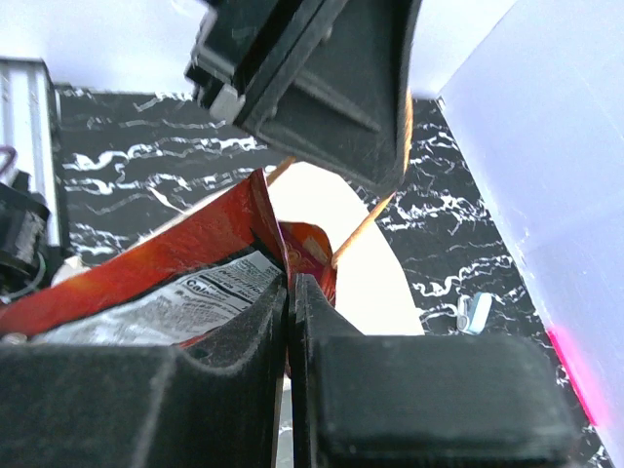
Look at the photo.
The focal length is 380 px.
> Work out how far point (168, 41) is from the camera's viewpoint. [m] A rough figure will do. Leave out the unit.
0.54
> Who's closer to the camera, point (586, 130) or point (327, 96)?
point (327, 96)
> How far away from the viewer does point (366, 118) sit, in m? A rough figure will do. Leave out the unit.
0.14
